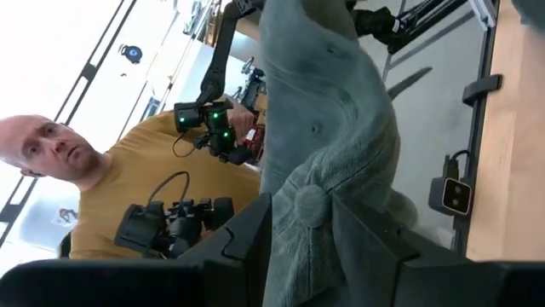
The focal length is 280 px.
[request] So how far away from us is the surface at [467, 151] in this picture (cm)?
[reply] 42cm
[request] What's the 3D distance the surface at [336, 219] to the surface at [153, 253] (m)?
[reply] 0.50m
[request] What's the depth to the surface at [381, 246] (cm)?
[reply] 7cm
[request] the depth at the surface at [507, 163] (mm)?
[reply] 362mm
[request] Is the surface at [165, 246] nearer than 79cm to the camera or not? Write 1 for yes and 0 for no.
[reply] 1
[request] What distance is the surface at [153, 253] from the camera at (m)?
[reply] 0.51m
